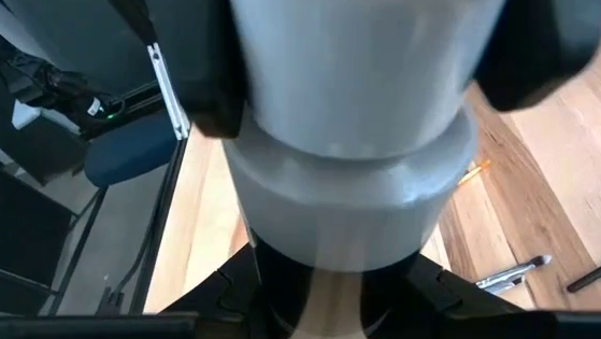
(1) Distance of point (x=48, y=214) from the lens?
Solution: ~199.8 centimeters.
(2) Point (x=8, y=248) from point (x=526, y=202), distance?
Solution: ~218.5 centimeters.
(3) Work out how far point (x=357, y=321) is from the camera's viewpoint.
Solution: ~7.3 centimeters.
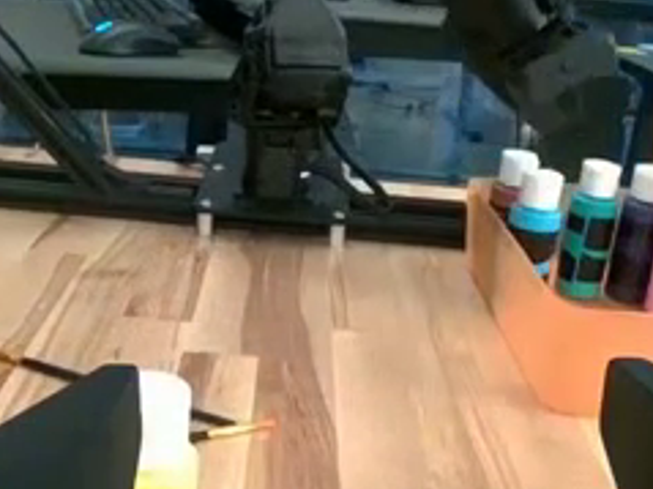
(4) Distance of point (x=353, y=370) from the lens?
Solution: ~52.2 centimeters.
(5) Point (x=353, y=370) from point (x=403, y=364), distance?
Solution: ~3.3 centimeters.
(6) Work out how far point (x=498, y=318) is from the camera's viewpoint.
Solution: ~59.3 centimeters.
